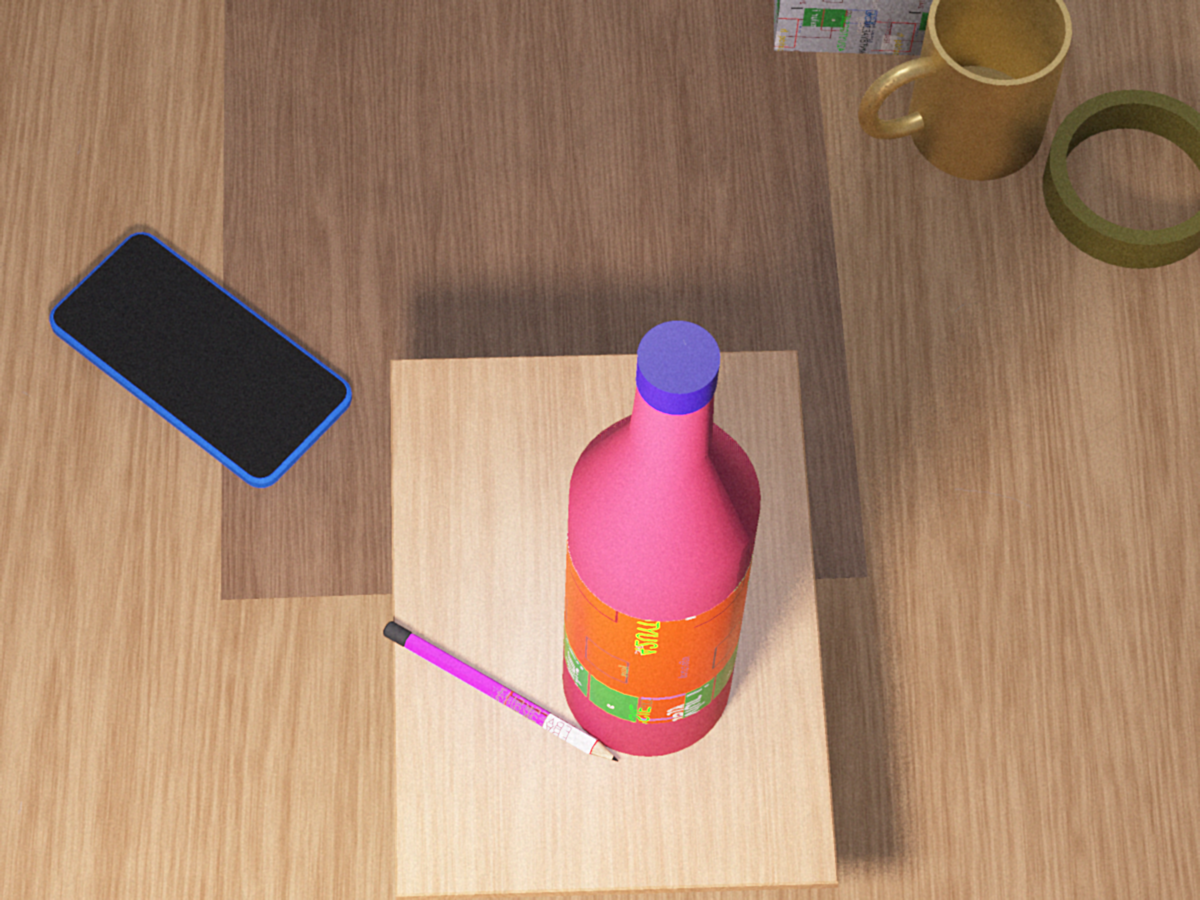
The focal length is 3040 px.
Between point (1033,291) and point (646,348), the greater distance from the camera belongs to point (1033,291).
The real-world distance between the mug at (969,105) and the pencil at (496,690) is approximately 39 cm.
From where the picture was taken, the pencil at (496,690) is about 135 cm away.
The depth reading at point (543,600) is 138 cm.
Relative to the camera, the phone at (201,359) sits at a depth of 150 cm.
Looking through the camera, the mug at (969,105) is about 151 cm away.
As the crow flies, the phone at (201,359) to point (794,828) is 39 cm.
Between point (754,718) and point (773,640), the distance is 4 cm.
